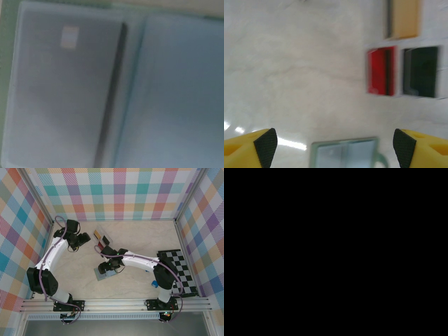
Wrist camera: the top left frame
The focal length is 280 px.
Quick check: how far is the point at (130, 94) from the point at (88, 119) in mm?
25 mm

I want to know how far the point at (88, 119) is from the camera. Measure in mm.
146 mm

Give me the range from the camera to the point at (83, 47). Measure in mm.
146 mm

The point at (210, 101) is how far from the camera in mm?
142 mm

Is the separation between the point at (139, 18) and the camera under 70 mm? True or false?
false

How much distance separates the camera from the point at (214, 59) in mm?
141 mm

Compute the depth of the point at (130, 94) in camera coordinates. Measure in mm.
142 mm

